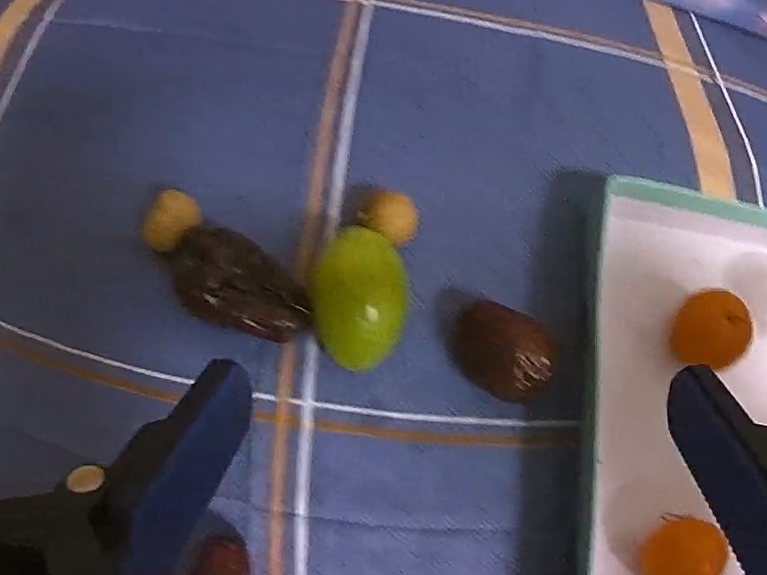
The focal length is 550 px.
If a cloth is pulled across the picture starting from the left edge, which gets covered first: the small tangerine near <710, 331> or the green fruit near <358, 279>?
The green fruit
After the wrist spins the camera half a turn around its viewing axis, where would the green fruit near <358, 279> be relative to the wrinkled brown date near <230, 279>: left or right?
Left
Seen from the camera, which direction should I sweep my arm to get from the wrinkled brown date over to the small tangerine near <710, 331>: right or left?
Right
